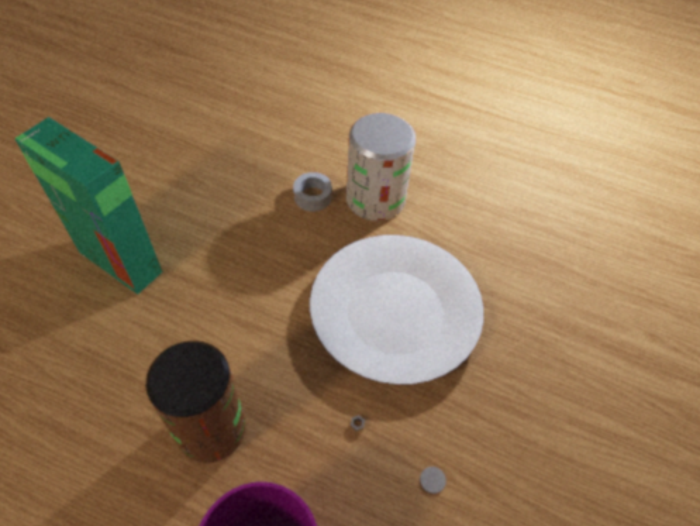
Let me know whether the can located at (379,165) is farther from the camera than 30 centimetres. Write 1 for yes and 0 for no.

1

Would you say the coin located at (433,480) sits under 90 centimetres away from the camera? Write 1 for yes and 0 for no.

1

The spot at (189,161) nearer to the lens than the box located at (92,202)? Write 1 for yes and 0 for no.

0

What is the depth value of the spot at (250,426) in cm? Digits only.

57.2

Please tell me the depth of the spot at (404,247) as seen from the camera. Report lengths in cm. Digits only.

68.4

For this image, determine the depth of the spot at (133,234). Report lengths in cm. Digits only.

59.6

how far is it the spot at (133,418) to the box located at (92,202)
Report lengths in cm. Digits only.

20.8

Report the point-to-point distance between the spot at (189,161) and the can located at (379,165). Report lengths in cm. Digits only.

27.3

